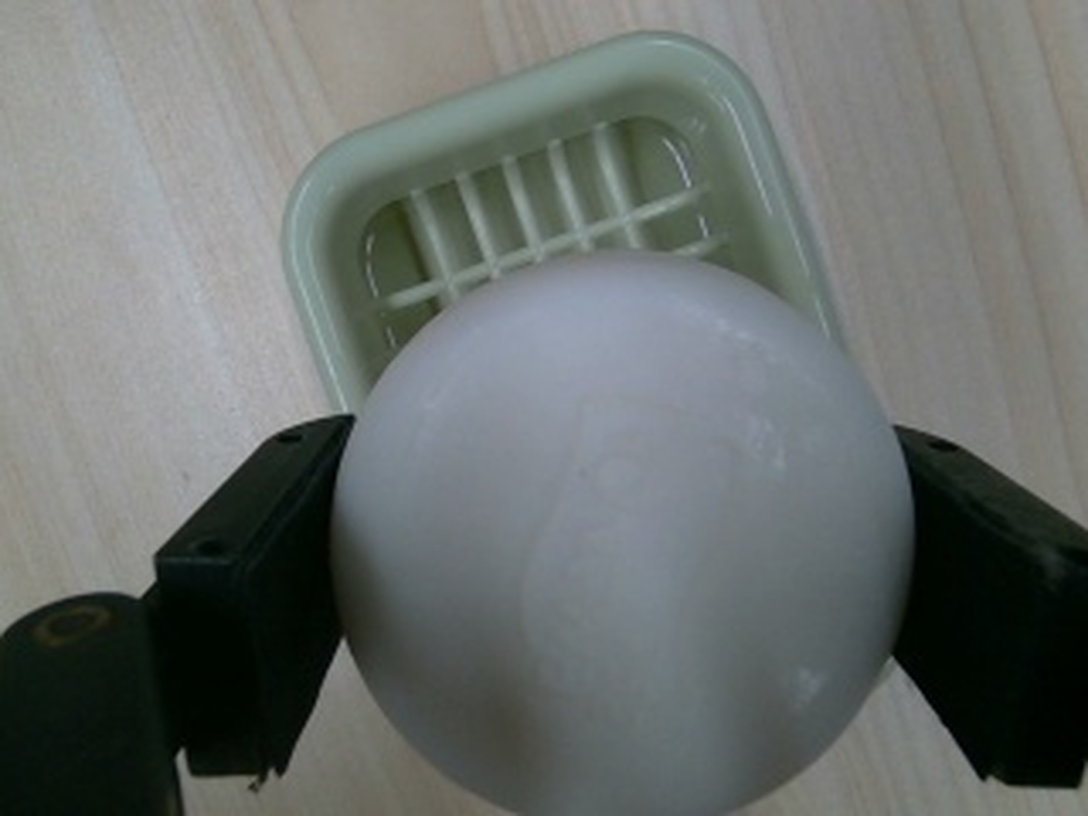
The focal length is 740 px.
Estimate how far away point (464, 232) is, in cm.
13.8
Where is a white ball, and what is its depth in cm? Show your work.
Position in the image: (623, 545)
Edges: (334, 533), (909, 533)
Span in pixels = 909 - 334 = 575 px
True span ≈ 6.0 cm
Distance from the camera = focal length * true span / span in pixels = 740 * 6.0 / 575 = 7.7 cm
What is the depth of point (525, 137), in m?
0.125
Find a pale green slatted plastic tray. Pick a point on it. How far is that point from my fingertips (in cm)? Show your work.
Where the fingertips would meet: pixel (587, 450), depth ≈ 11.2 cm
Pale green slatted plastic tray: pixel (606, 151), depth ≈ 13.6 cm
Ahead = object depth - fingertip depth = 13.6 - 11.2 = 2.4 cm
Right of the fingertips ≈ 0.6 cm
Down from the fingertips ≈ -5.4 cm
Straight-line distance = sqrt(ahead^2 + right^2 + down^2) = sqrt(2.4^2 + 0.6^2 + (-5.4)^2) = 5.9 cm
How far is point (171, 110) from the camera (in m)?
0.151
